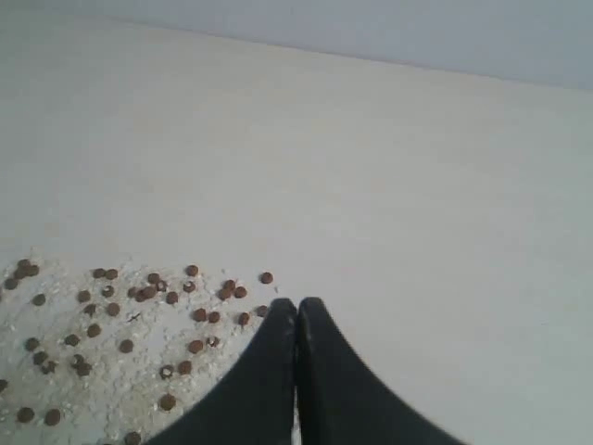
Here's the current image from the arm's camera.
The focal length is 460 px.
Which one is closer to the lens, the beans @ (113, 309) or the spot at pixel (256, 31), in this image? The closer one is the beans @ (113, 309).
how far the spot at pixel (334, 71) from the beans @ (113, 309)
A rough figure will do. About 342 millimeters, straight-line.
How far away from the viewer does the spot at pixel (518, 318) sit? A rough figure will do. It's 275 millimeters away.
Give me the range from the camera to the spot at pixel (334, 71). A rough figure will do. Approximately 508 millimeters.
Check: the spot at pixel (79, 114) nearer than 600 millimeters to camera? yes
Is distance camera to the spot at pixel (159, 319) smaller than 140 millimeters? no
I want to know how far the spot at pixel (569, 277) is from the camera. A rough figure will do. 293 millimeters, roughly.
